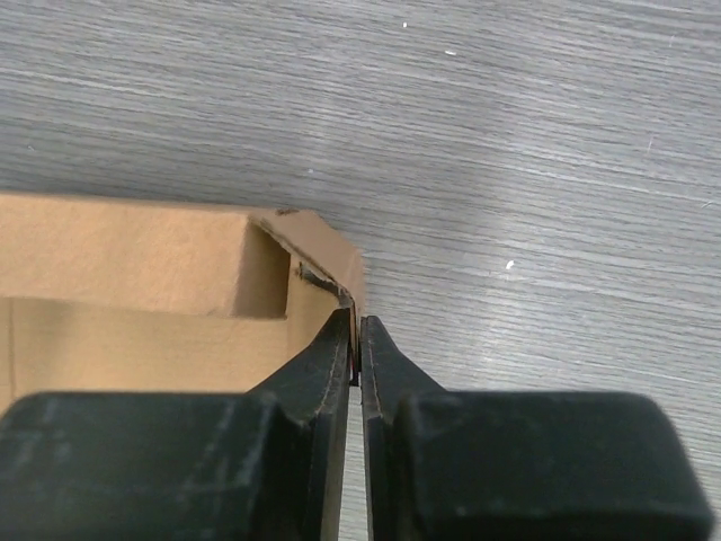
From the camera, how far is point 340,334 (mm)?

122 mm.

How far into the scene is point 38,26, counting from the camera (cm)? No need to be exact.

18 cm.

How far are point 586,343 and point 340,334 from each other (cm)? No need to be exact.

12 cm.

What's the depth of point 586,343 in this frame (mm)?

189 mm.

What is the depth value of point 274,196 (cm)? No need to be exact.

18 cm.

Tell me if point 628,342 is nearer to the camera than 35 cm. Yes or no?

Yes.

